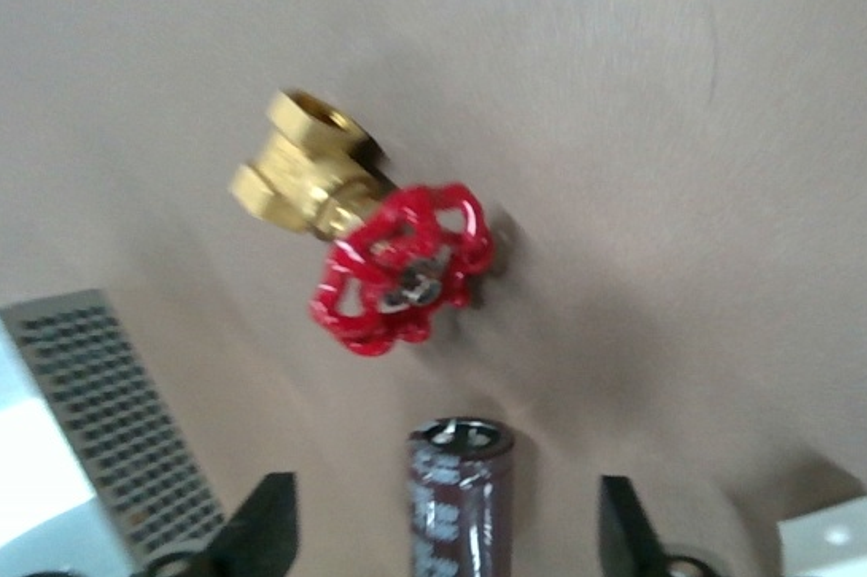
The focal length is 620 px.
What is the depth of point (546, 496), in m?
0.184
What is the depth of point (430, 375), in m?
0.190
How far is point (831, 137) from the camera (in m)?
0.145
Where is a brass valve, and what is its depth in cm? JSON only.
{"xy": [306, 183], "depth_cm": 16.5}
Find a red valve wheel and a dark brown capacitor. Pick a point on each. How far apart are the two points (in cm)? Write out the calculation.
Red valve wheel: at (411, 263), depth ≈ 14.5 cm
Dark brown capacitor: at (460, 456), depth ≈ 16.3 cm
Difference across the image ≈ 5.2 cm
Depth difference = 16.3 - 14.5 = 1.8 cm
Straight-line distance = √(difference across the image² + depth difference²) = √(5.2² + 1.8²) = 5.5 cm
